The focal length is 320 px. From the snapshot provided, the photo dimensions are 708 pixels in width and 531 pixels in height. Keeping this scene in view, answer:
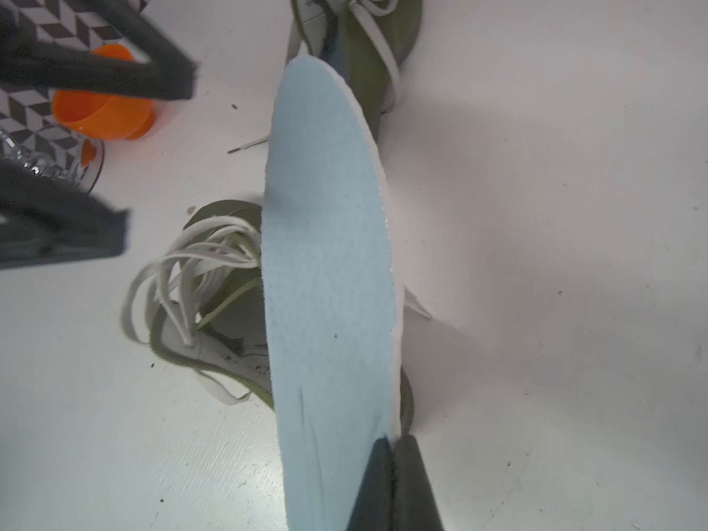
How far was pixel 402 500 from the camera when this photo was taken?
2.55 inches

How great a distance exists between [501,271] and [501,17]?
0.26 m

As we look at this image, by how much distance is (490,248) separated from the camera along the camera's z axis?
24.9cm

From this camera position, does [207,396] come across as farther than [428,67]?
No

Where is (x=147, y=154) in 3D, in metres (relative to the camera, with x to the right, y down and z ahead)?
(-0.249, -0.125, 0.392)

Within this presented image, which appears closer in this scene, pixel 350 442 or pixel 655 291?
pixel 350 442

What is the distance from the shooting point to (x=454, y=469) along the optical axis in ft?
0.67

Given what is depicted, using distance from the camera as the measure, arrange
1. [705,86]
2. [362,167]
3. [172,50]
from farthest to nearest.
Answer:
[705,86]
[172,50]
[362,167]

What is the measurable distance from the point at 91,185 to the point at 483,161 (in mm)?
455

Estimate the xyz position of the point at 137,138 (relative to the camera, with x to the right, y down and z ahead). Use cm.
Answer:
(-27.1, -14.9, 40.7)

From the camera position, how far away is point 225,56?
416 millimetres

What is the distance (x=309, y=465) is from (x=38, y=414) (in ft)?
1.15

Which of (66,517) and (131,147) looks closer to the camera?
(66,517)

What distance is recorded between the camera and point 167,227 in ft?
1.13

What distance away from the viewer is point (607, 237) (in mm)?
232

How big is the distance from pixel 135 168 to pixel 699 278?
1.778 ft

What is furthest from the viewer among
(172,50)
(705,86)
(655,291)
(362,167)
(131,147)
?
(131,147)

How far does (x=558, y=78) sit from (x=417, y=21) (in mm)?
150

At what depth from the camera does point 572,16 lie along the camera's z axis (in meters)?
0.31

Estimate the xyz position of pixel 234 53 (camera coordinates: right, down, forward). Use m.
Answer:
(-0.152, -0.254, 0.413)

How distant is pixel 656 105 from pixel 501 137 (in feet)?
0.40

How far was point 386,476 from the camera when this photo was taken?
0.07 metres

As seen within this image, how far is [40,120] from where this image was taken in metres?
0.43
